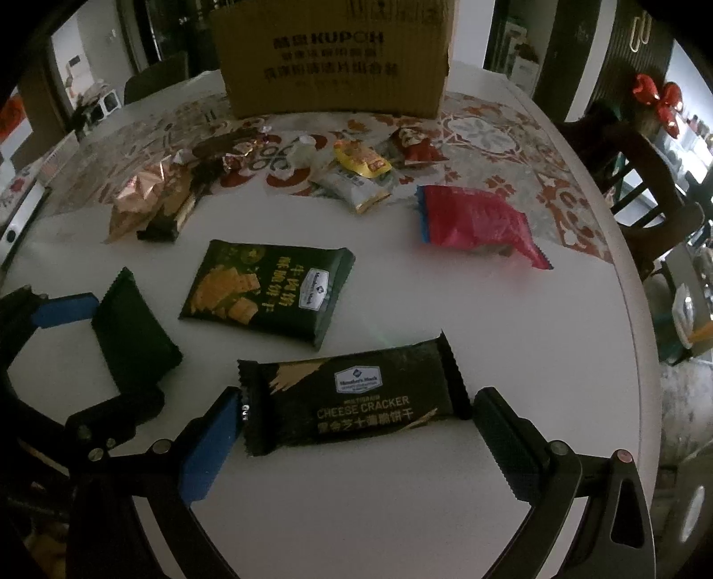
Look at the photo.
| point (316, 127) z-depth | 21.8 centimeters |
| nearer of the cheese cracker packet located at (354, 401) and point (149, 228) | the cheese cracker packet located at (354, 401) |
| far object point (258, 397) vs point (263, 85) | point (263, 85) |
| point (412, 119) vs point (514, 226) closest | point (514, 226) |
